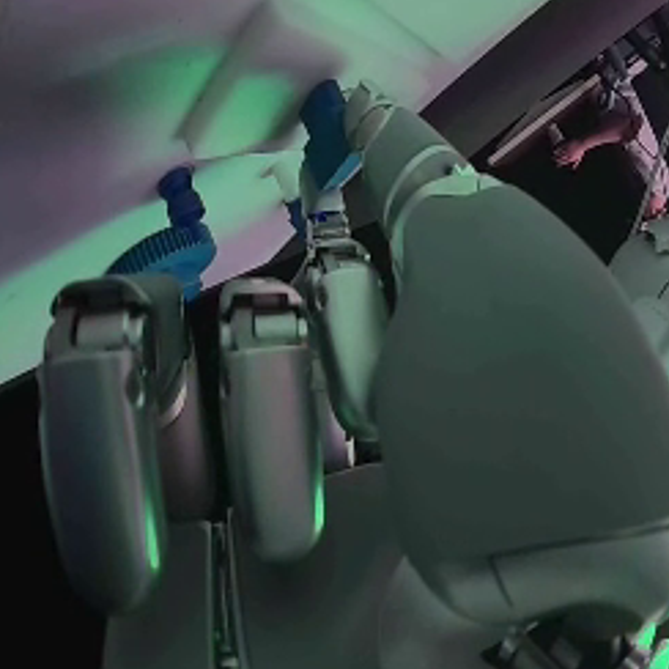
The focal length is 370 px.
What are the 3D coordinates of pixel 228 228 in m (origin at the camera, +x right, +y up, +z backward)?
(-0.064, 0.048, -0.214)

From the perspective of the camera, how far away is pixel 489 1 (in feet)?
0.388

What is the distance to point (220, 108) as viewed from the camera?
0.100m

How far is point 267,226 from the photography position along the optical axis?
10.03 inches

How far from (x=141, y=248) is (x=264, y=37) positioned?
0.105 meters

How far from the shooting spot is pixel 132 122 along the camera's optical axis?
92mm

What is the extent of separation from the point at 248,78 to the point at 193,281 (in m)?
0.106

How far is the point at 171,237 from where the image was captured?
0.533 feet

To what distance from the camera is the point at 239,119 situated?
0.110 m

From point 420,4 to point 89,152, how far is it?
11.1cm

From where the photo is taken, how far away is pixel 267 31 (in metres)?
0.083

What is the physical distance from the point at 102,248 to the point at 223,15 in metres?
0.099

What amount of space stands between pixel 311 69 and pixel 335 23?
0.015 metres

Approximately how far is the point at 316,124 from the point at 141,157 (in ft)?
0.198

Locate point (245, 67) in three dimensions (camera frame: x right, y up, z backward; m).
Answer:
(-0.027, 0.057, -0.090)

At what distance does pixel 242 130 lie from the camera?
0.117 meters

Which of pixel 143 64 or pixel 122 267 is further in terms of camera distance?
pixel 122 267

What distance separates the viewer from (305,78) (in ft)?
0.364

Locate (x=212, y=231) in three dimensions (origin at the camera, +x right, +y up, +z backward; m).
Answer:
(-0.070, 0.044, -0.201)
